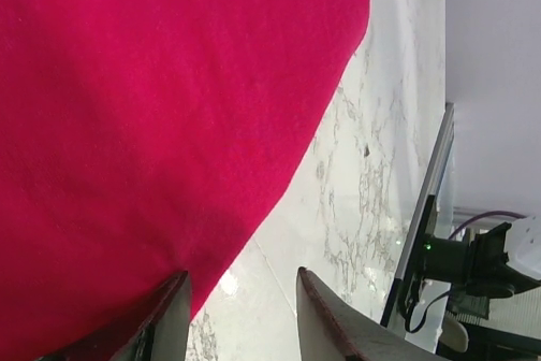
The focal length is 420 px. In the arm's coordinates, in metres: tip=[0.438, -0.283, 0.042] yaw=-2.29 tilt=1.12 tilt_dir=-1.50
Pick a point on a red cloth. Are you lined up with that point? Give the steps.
Red cloth: pixel (106, 123)
Spot straight below the gripper: (205, 271)
Gap right in the image ≈ -0.048 m
Gap up in the image ≈ 0.051 m
Image right, in the arm's axes = (cos(yaw), sin(yaw)) = (cos(-2.29), sin(-2.29)) = (-0.659, -0.752)
Image up, in the arm's axes = (-sin(yaw), cos(yaw)) = (0.752, -0.659)
Move = gap right × image right + gap up × image up = -0.048 × (-0.659, -0.752) + 0.051 × (0.752, -0.659) = (0.070, 0.002) m
Target = tip + move = (0.438, -0.283) + (0.070, 0.002) = (0.508, -0.281) m
Distance to move = √(0.070² + 0.002²) = 0.070 m
Lined up (within 0.02 m)? 0.070 ≥ 0.02, so no
